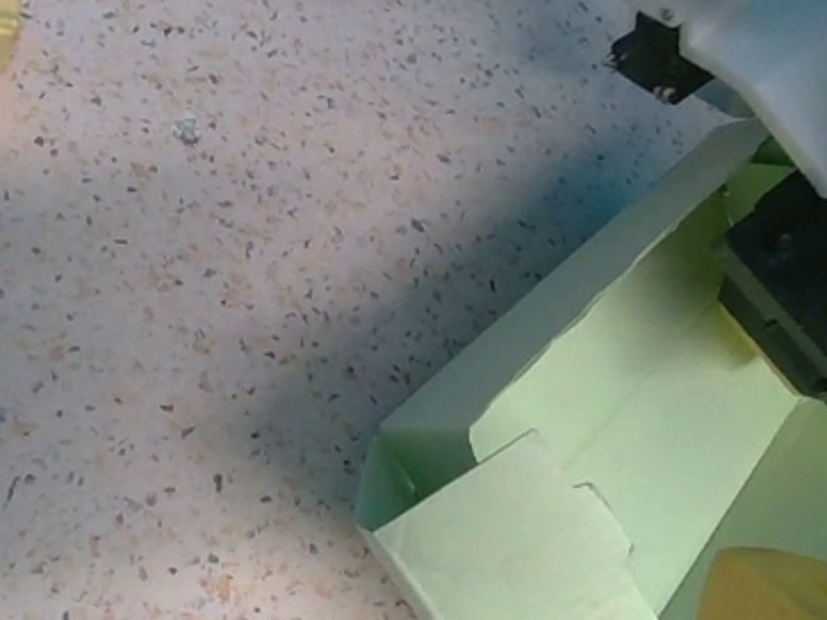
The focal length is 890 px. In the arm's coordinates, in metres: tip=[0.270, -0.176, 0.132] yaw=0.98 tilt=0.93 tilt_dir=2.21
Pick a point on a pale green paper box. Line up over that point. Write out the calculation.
Pale green paper box: pixel (557, 491)
Going straight down, the gripper lands at: (90, 606)
Error right in the picture ≈ 0.078 m
Error up in the picture ≈ 0.021 m
Picture right, in the arm's axes = (cos(yaw), sin(yaw)) = (cos(0.98), sin(0.98)) = (0.557, 0.830)
Picture up, in the arm's axes = (-sin(yaw), cos(yaw)) = (-0.830, 0.557)
Move = error right · picture right + error up · picture up = 0.078 · (0.557, 0.830) + 0.021 · (-0.830, 0.557) = (0.026, 0.076) m
Goal = tip + move = (0.270, -0.176) + (0.026, 0.076) = (0.296, -0.100) m
Distance to move = √(0.026² + 0.076²) = 0.080 m
Lined up before the move (within 0.02 m)? 0.080 ≥ 0.02, so no
